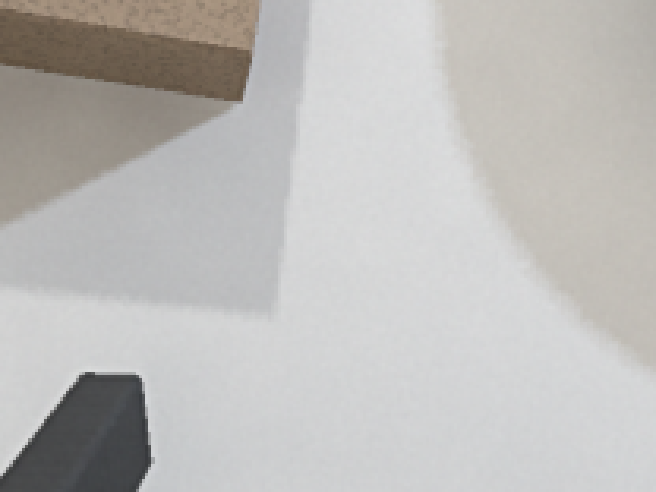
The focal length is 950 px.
Let me know the depth of the point at [301, 313]. Measure in meters. Answer: 0.168
How far is it from the point at [635, 471] over to the point at [339, 414] (meters)? Answer: 0.057
From the point at [654, 332], how far is the point at [14, 304] (meters)? Answer: 0.114
How far from the camera would you say the point at [14, 304] is (meters)? Answer: 0.161
Could you estimate how far the point at [654, 332] is from the camera (meters)? Answer: 0.178
Estimate depth: the point at [635, 471]. Measure in meters. Answer: 0.174
So how far away from us is the point at [339, 414] in this picture (meters)? Answer: 0.167
